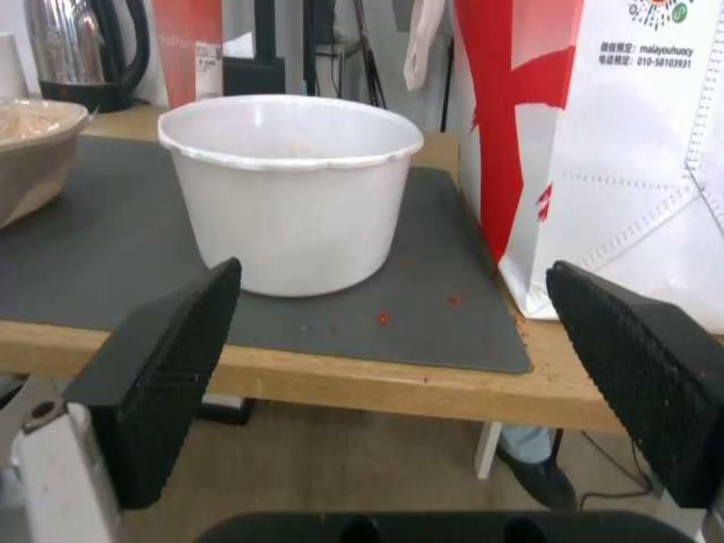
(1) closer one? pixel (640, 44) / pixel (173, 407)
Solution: Pixel (173, 407)
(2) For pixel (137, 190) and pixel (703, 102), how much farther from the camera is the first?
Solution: 0.201 meters
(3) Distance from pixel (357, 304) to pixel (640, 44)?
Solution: 0.242 meters
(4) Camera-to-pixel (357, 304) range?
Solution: 0.305 meters
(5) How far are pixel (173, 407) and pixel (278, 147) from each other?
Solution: 0.392 meters
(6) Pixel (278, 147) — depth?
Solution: 0.443 meters
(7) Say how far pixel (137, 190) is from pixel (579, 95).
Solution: 0.470 meters
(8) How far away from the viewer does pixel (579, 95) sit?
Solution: 0.258 meters
